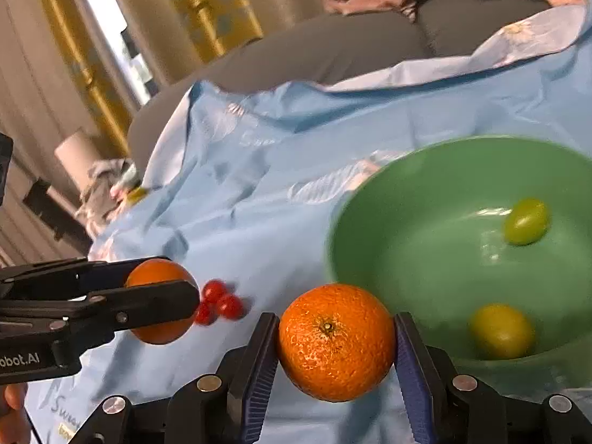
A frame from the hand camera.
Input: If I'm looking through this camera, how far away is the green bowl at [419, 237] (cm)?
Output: approximately 28.2 cm
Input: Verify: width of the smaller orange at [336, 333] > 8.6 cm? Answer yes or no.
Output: no
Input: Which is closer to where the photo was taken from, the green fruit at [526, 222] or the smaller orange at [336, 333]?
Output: the smaller orange
